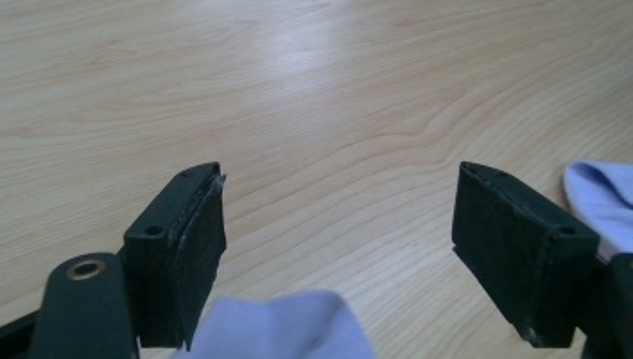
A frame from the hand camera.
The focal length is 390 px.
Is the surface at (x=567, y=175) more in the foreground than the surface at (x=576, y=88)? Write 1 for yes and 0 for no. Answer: 1
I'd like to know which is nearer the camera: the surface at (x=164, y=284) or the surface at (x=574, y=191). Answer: the surface at (x=164, y=284)
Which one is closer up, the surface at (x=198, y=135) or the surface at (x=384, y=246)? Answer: the surface at (x=384, y=246)
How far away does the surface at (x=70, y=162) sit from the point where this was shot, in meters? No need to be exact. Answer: approximately 0.21 m
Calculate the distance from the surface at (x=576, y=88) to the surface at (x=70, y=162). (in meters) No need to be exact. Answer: approximately 0.36 m
